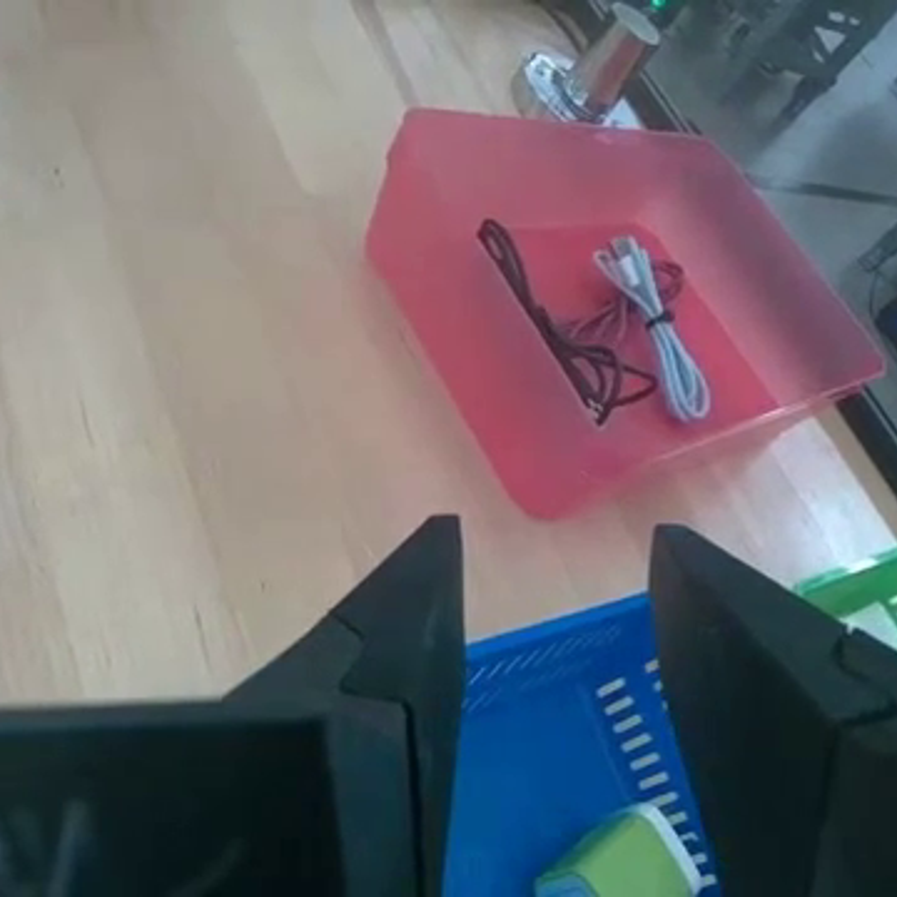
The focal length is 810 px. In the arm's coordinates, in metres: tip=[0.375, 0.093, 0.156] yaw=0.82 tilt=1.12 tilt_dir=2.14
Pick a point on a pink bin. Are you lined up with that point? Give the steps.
Pink bin: at (581, 185)
Where the gripper would land if it went straight down: (257, 860)
Gap right in the image ≈ 0.108 m
Gap up in the image ≈ 0.362 m
Image right, in the arm's axes = (cos(yaw), sin(yaw)) = (cos(0.82), sin(0.82)) = (0.682, 0.731)
Image up, in the arm's axes = (-sin(yaw), cos(yaw)) = (-0.731, 0.682)
Move = gap right · image right + gap up · image up = 0.108 · (0.682, 0.731) + 0.362 · (-0.731, 0.682) = (-0.191, 0.326) m
Goal = tip + move = (0.375, 0.093) + (-0.191, 0.326) = (0.184, 0.419) m
Length of the move = √((-0.191)² + 0.326²) = 0.378 m
Lined up (within 0.02 m)? 0.378 ≥ 0.02, so no
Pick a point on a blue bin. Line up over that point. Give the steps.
Blue bin: at (569, 746)
Where the gripper would land if it went straight down: (257, 860)
Gap right in the image ≈ 0.104 m
Gap up in the image ≈ 0.049 m
Image right, in the arm's axes = (cos(yaw), sin(yaw)) = (cos(0.82), sin(0.82)) = (0.682, 0.731)
Image up, in the arm's axes = (-sin(yaw), cos(yaw)) = (-0.731, 0.682)
Move = gap right · image right + gap up · image up = 0.104 · (0.682, 0.731) + 0.049 · (-0.731, 0.682) = (0.035, 0.109) m
Goal = tip + move = (0.375, 0.093) + (0.035, 0.109) = (0.410, 0.202) m
Length of the move = √(0.035² + 0.109²) = 0.114 m
Lined up before moving (within 0.02 m)? 0.114 ≥ 0.02, so no
